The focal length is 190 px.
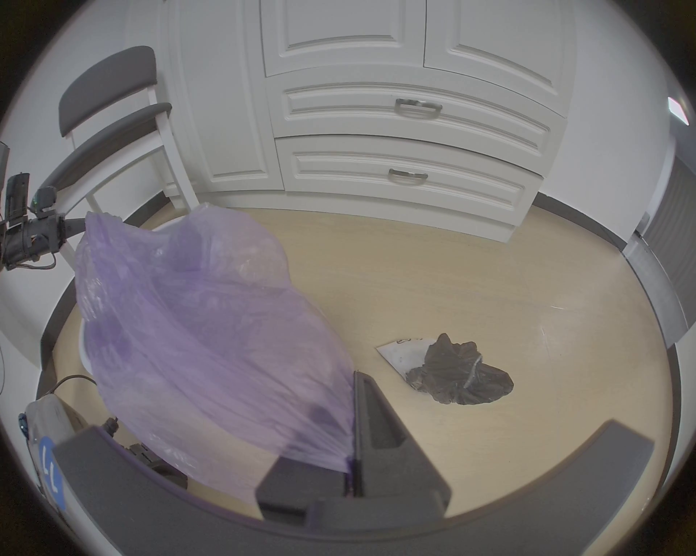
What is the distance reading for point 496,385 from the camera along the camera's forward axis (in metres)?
0.139

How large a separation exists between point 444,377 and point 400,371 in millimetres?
117

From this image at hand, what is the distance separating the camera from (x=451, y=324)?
1.177ft

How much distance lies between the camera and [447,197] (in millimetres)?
489

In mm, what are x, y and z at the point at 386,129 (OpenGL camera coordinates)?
(98, 374, -392)

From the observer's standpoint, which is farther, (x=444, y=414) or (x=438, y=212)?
(x=438, y=212)

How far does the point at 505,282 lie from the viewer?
0.434 meters

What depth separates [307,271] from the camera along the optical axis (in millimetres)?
462

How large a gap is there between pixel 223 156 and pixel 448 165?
2.417 feet

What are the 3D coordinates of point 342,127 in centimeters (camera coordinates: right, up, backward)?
(-1.4, 39.5, -41.3)

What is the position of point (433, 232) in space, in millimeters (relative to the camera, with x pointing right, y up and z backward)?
(279, 149, -572)

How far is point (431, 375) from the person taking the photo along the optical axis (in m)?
0.193

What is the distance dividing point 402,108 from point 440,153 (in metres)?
0.150

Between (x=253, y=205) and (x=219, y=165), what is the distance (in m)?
0.210

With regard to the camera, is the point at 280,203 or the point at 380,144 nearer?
the point at 380,144

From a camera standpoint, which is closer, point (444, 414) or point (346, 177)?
point (444, 414)

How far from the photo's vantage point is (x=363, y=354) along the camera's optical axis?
1.068ft

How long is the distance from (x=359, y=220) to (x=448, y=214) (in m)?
0.291

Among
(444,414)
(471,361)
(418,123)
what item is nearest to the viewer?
(471,361)

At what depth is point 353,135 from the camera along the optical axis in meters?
0.424

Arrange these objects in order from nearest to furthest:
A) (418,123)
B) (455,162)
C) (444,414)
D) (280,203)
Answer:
1. (444,414)
2. (418,123)
3. (455,162)
4. (280,203)

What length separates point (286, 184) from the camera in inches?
22.94

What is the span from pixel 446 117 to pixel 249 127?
0.554 m
